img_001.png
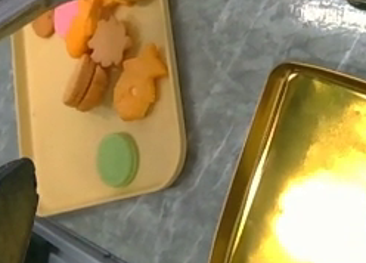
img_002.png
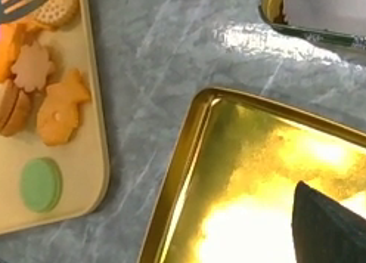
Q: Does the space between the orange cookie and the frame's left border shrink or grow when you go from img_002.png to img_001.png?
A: Grow
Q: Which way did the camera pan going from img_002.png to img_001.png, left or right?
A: Left
